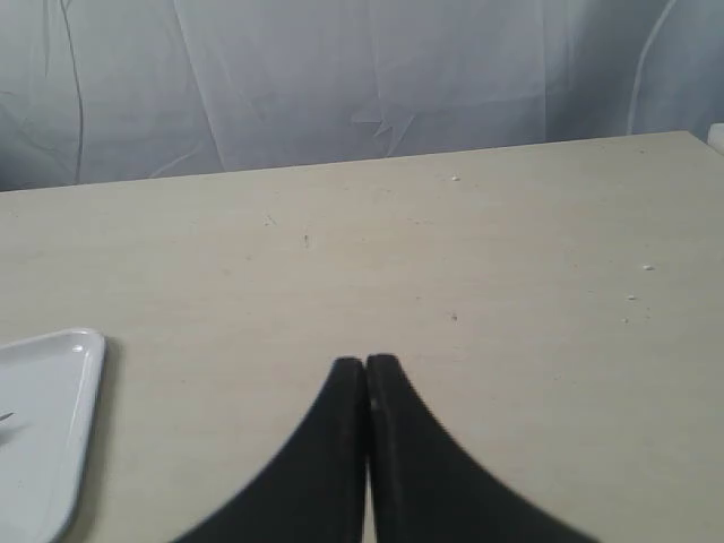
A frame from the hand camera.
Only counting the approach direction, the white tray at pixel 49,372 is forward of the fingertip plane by 0.26m.
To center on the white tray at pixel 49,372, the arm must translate left.
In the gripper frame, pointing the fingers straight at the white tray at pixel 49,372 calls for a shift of 0.23m left and 0.16m down.
